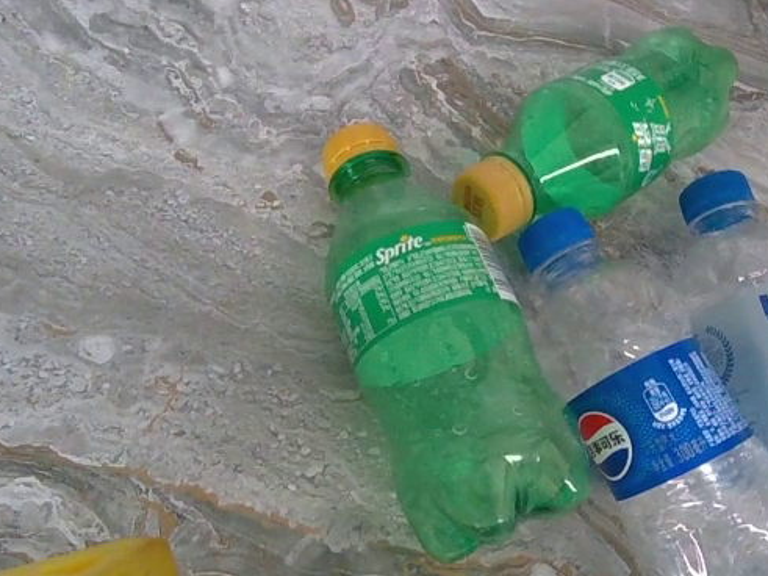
Looking at the front of a transparency of this image, is the Pepsi bottle seen at (709,511) on the left or right of the green bottle seen at (487,448)?

Right.

If the green bottle seen at (487,448) and the Pepsi bottle seen at (709,511) swapped places, on which side of the green bottle seen at (487,448) would the Pepsi bottle seen at (709,511) then be in the image, right or left?

Left.

